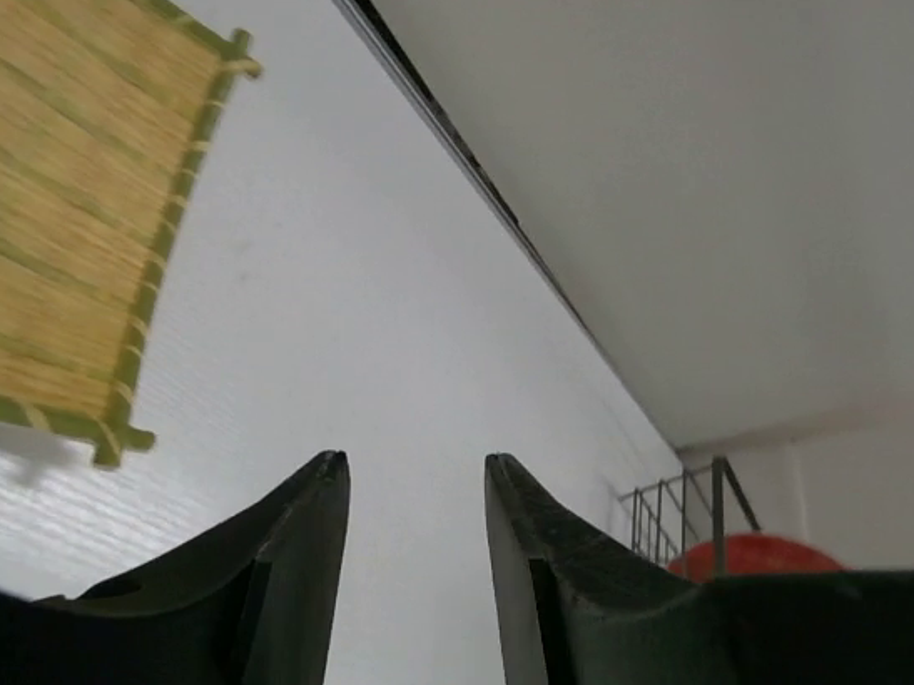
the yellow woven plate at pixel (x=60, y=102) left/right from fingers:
Left by 14.0 cm.
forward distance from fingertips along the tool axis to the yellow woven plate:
16.3 cm.
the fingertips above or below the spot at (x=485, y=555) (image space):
Above.
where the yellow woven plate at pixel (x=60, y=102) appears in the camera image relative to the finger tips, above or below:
Above.
